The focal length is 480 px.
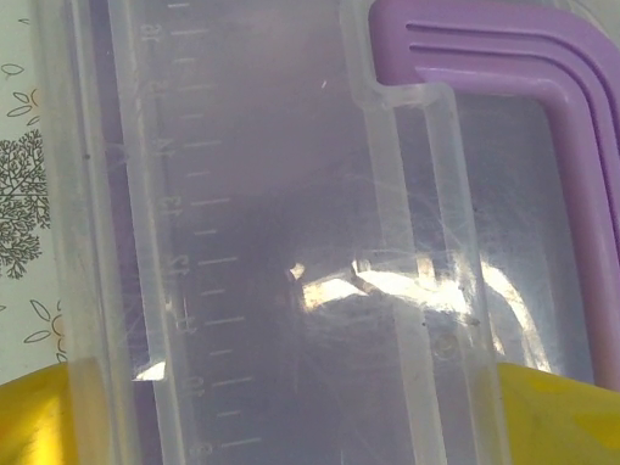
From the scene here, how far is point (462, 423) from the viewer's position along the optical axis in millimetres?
87

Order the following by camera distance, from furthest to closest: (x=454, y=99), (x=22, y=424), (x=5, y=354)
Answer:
(x=454, y=99), (x=5, y=354), (x=22, y=424)

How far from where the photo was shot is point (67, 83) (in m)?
0.190

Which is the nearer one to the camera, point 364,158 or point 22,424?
point 22,424

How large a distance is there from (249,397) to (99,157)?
118mm

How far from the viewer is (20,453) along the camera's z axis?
62mm

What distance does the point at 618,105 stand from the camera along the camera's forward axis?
0.229 m

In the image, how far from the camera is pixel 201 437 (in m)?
0.198

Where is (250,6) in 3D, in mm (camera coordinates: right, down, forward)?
(-27, -100, 205)

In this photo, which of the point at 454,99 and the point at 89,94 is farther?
the point at 454,99

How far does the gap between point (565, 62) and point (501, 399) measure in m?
0.205

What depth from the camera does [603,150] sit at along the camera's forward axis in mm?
232

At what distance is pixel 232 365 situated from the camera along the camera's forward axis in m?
0.202

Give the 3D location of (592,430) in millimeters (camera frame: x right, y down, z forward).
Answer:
(41, 29, 72)

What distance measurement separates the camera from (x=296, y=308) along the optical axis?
8.11 inches

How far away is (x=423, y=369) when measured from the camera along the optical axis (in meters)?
0.215

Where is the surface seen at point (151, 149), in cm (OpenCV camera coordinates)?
(-6.7, -3.5, 19.5)

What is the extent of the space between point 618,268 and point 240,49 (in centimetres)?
20.2

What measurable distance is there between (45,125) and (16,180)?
26 mm

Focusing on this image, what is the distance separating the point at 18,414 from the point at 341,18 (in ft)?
0.650

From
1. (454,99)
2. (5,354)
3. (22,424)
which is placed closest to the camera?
(22,424)

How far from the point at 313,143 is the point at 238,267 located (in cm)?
6.3

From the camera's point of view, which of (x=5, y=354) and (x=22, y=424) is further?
(x=5, y=354)
